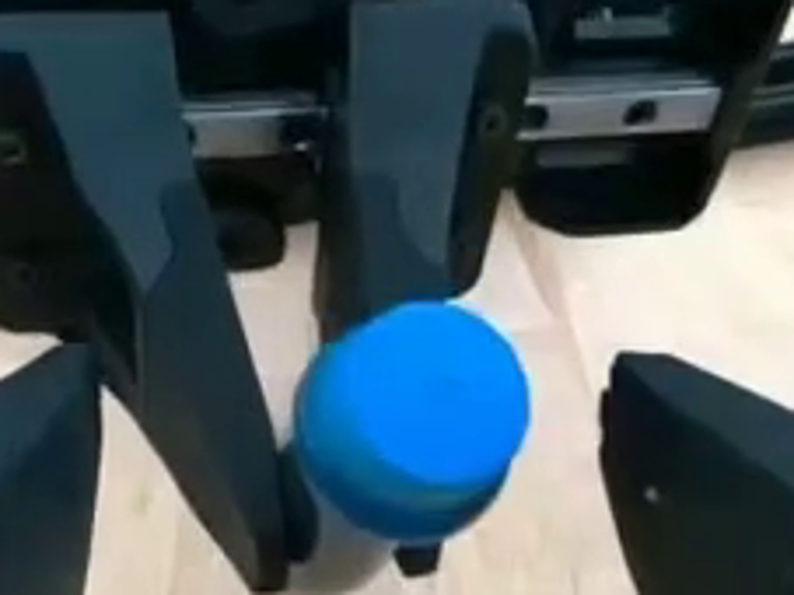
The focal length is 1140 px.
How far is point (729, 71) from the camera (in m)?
0.191
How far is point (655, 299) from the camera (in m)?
0.432
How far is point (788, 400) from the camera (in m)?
0.365
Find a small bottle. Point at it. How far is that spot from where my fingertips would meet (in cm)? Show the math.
Where the fingertips would meet: pixel (346, 388), depth ≈ 10.9 cm
Small bottle: pixel (414, 386), depth ≈ 9.2 cm
Forward = object depth − fingertip depth = 9.2 − 10.9 = -1.7 cm
Right of the fingertips ≈ 0.4 cm
Down from the fingertips ≈ -0.3 cm
Distance = √(forward² + right² + down²) = √((-1.7)² + 0.4² + (-0.3)²) = 1.8 cm
